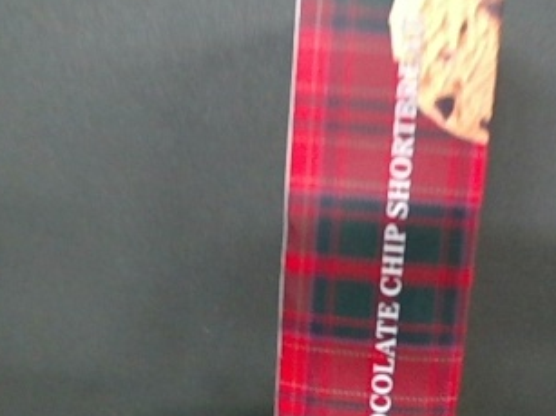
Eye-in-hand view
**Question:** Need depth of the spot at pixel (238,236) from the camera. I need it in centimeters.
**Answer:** The depth is 22.2 centimeters.

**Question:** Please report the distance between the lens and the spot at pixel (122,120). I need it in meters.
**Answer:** It's roughly 0.221 meters from the lens.

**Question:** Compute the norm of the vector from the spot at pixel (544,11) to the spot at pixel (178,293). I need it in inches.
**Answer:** 5.6 inches

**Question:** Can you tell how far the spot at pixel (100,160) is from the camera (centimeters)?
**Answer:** The camera is 22.4 centimeters from the spot at pixel (100,160).

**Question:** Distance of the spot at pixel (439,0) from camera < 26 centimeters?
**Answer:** yes

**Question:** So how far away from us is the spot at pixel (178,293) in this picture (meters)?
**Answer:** About 0.228 meters.

